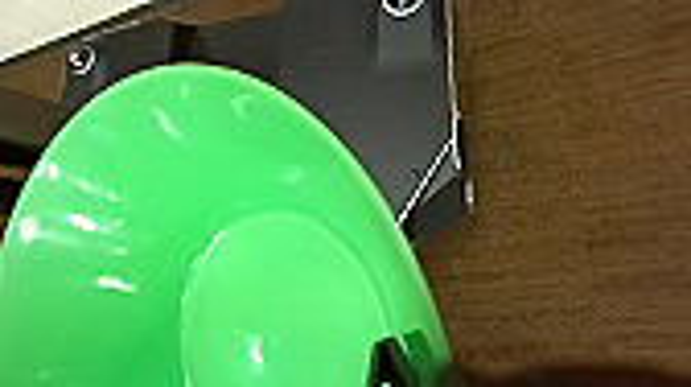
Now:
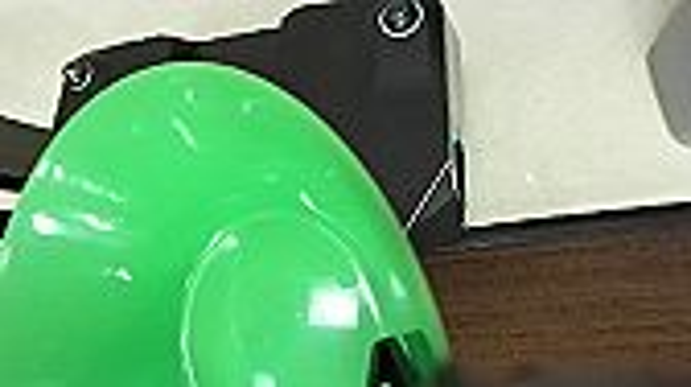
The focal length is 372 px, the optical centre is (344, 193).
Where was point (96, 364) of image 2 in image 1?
[107, 319]
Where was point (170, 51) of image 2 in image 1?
[171, 34]
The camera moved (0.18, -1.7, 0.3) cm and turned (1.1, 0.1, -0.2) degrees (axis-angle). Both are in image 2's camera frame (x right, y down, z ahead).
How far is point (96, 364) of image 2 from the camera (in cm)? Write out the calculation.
Match in image 1: (107, 319)
Lens distortion: small
Without the rotation = (107, 319) rotated by (-1.1, -0.1, 0.2) degrees = (104, 326)
Parallax in y = 326 - 364 = -38 px
Pixels from centre = 326 - 193 = 133 px
Depth = (focal length * move down - pixels from centre * move ahead) / parallax = (372 * (-1.7) - 133 * 0.3) / (-38) = (-632.4 - 39.9) / (-38) = -672.3 / (-38) = 17.7 cm
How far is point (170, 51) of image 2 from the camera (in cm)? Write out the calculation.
Match in image 1: (171, 34)
Lens distortion: small
Without the rotation = (171, 34) rotated by (-1.1, -0.1, 0.2) degrees = (172, 42)
Parallax in y = 42 - 51 = -9 px, too small to triangulate
Estimated depth ≈ 58.4 cm
